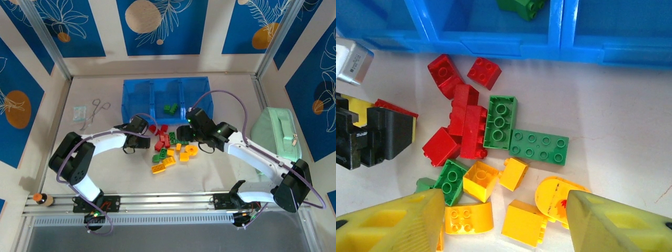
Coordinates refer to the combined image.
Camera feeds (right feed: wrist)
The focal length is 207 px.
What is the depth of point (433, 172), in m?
0.283
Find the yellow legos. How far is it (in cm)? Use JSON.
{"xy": [480, 181], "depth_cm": 23.7}
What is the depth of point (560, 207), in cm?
20.5
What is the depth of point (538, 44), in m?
0.211
